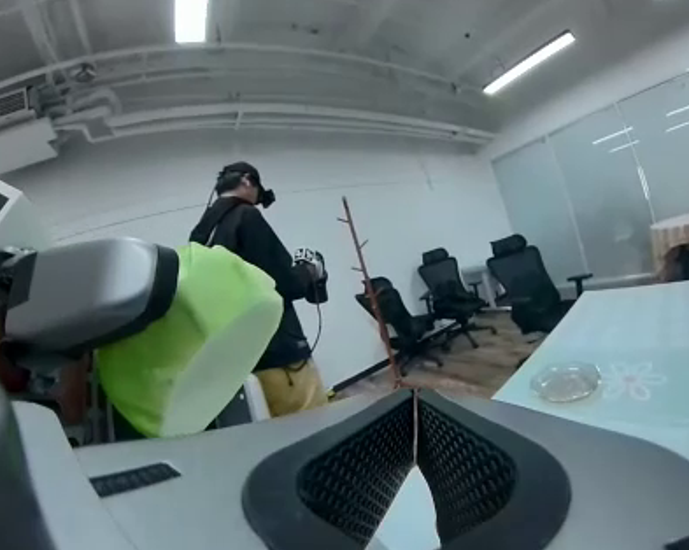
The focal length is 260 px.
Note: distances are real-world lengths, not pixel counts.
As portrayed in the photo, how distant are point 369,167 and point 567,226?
2.907 m

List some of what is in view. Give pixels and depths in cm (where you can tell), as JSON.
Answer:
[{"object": "cabbage", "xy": [190, 340]}, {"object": "dish", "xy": [568, 382], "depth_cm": 42.4}]

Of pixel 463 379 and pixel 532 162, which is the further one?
pixel 532 162

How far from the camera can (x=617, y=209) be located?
210.1 centimetres

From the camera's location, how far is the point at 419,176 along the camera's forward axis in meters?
3.335

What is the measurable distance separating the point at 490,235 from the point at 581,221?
1.377 meters

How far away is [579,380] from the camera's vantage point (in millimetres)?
410

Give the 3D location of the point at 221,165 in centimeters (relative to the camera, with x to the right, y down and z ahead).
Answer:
(-125.2, -104.3, 252.8)

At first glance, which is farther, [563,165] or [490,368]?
[563,165]

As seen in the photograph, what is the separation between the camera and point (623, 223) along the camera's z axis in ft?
6.826

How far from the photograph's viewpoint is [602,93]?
1844mm

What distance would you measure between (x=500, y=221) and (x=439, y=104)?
7.000 ft

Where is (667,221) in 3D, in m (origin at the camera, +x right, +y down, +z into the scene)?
(3.197, -0.510, 1.377)

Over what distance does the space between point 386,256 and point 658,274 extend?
3046 mm

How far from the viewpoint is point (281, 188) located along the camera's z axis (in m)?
2.722

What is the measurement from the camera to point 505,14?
1.857 m

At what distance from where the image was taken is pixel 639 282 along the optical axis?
1.972 meters

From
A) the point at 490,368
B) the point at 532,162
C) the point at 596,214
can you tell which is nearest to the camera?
the point at 490,368
